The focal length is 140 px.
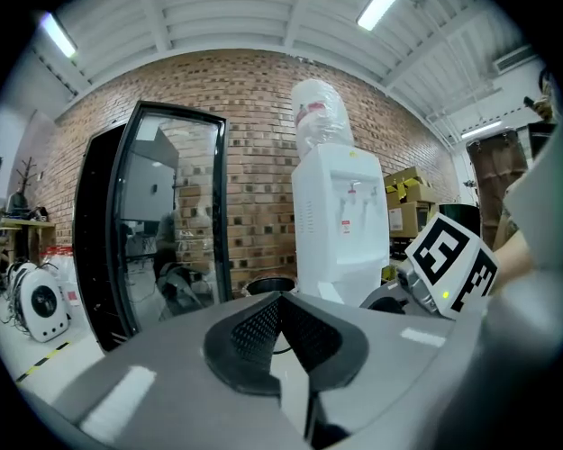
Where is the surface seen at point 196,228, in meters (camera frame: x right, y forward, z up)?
(-0.282, 0.411, -0.010)

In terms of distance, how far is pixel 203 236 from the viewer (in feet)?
1.369

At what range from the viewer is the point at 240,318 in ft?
0.203

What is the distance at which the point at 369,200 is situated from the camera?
0.452 m

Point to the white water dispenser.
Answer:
(337, 220)

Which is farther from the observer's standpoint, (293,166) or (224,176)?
(293,166)

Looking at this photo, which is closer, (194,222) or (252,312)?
(252,312)

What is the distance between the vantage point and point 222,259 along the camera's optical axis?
0.413 m

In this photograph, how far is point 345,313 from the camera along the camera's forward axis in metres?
0.064

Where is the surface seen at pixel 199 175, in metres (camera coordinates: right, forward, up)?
(-0.283, 0.413, 0.174)

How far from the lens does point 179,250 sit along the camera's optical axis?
390 mm

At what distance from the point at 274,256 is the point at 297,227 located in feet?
0.804

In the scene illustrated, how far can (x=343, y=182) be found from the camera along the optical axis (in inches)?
16.81

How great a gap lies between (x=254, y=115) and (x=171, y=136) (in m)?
0.634

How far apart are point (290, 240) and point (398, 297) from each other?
0.662 metres

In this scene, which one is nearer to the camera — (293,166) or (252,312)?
(252,312)

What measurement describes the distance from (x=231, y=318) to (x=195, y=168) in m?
0.502

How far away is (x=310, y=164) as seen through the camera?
0.456 m
